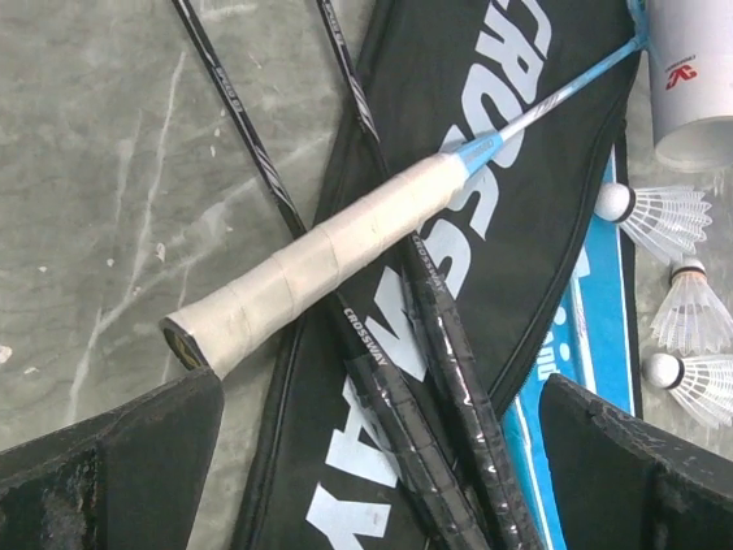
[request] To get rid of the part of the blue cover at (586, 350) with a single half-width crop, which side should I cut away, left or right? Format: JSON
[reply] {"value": "right"}
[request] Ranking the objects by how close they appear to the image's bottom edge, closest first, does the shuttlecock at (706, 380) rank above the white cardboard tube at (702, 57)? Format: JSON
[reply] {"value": "yes"}
